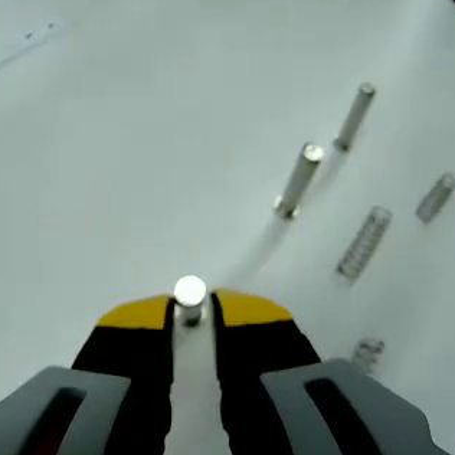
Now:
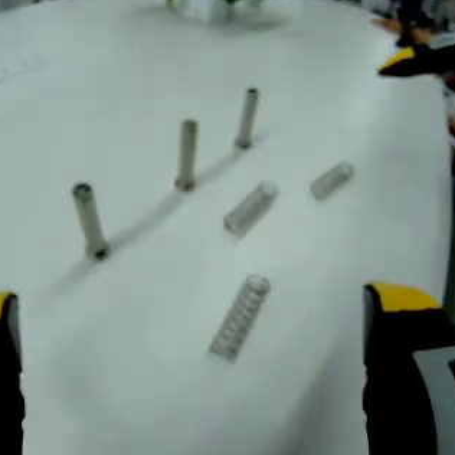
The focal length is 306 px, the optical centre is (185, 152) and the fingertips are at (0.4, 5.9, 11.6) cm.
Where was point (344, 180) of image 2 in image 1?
[447, 195]
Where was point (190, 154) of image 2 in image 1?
[304, 183]
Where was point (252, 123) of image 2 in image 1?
[358, 126]
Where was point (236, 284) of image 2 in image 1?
[351, 344]
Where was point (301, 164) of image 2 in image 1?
[405, 178]
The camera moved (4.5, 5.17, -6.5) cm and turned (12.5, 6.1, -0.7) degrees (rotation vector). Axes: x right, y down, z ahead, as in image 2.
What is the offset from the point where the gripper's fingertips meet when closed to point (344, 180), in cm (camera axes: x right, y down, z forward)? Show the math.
In image 1: (447, 195)
Lens distortion: too large to triangulate
Depth ≈ 25.1 cm
Right of the camera ≈ 14.5 cm
Down from the camera ≈ 2.5 cm
From the fingertips = (right, down, depth) − fingertips = (14.5, 2.5, 25.1) − (0.4, 5.9, 11.6) = (14.1, -3.4, 13.5) cm
Would the fingertips close on that exact spot? no
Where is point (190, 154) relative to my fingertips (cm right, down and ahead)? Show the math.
In image 1: (304, 183)
Lens distortion: small
Corrected for the turn = (304, 183) rotated by (-12.5, -6.1, 0.7) degrees = (272, 252)
Disparity in y = 252 − 154 = 98 px
Pixels from centre = 252 − 152 = 100 px
Depth = (focal length × move down − pixels from centre × move ahead) / disparity = (306 × 5.17 − 100 × (-6.5)) / 98 = (1582.02 − (-650)) / 98 = 2232.02 / 98 = 22.8 cm
Right of the camera = (x − centre x) × depth / focal length = (190 − 185) × 22.8 / 306 = 0.4 cm
Down from the camera = (y − centre y) × depth / focal length = (154 − 152) × 22.8 / 306 = 0.1 cm
From the fingertips = (right, down, depth) − fingertips = (0.4, 0.1, 22.8) − (0.4, 5.9, 11.6) = (0.0, -5.8, 11.2) cm
Would the fingertips close on that exact spot? no
